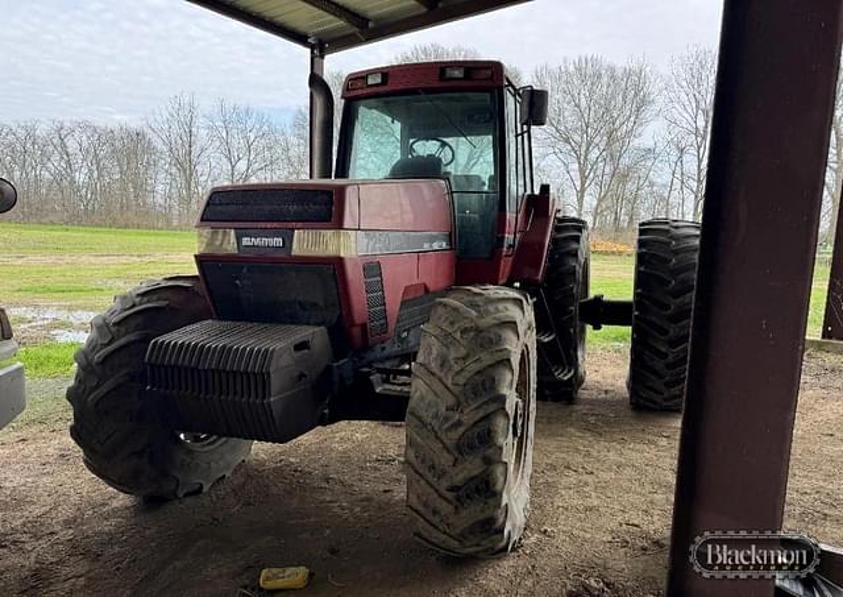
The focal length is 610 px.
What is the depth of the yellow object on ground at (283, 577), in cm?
246.7
